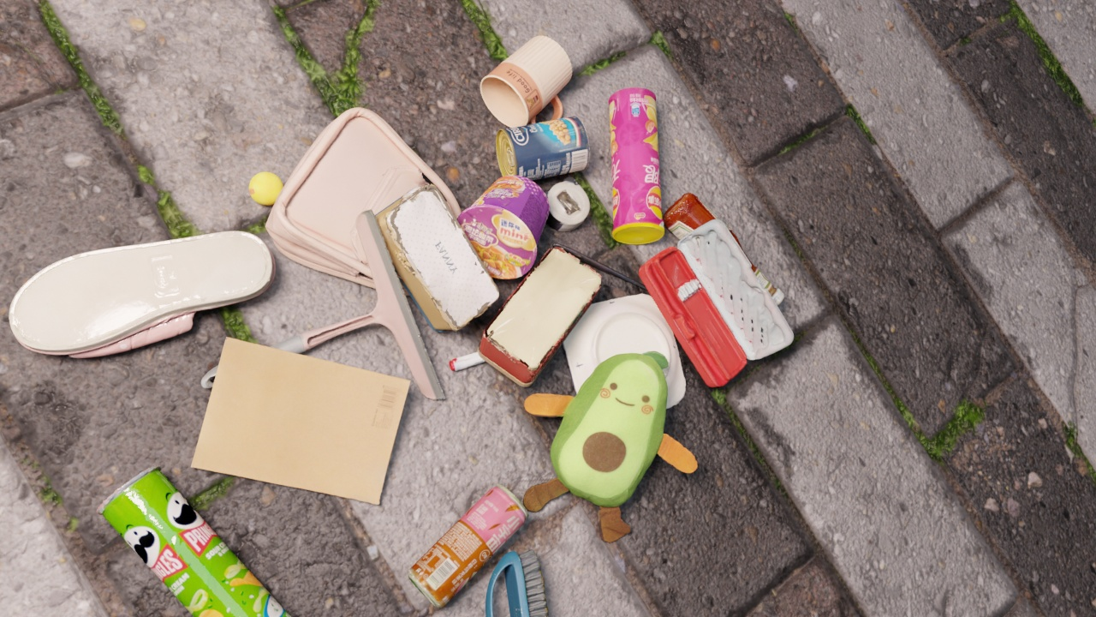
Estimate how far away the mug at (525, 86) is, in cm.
108.6
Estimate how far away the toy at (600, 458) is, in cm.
97.1
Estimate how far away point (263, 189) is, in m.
0.94
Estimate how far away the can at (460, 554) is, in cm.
91.4
